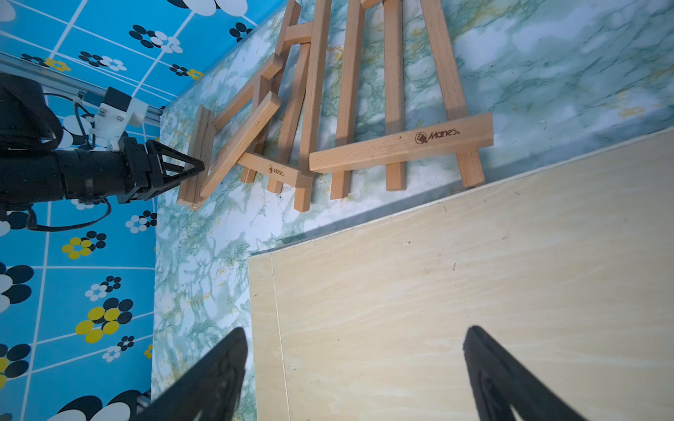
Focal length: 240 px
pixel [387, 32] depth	27.7 cm
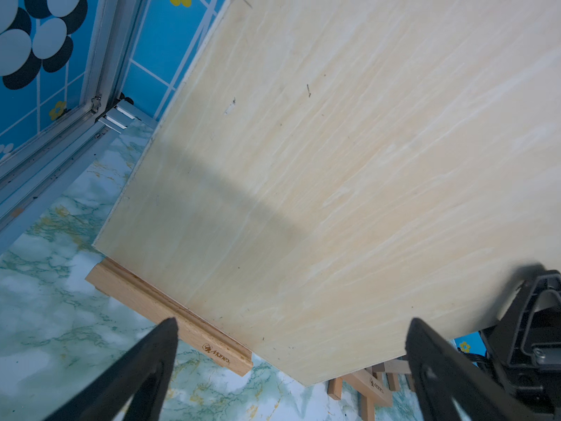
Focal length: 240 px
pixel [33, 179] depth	30.1 cm
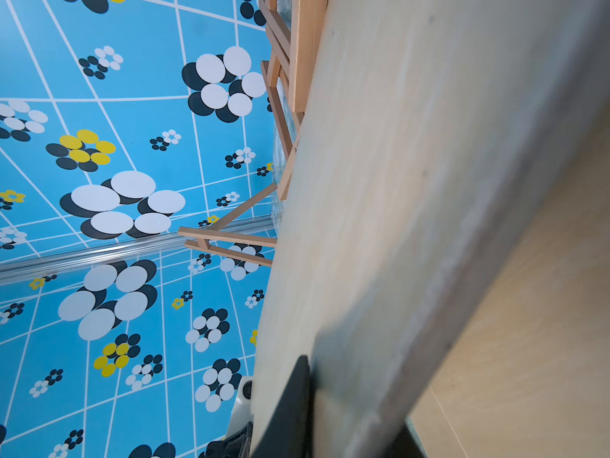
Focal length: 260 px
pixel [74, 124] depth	56.7 cm
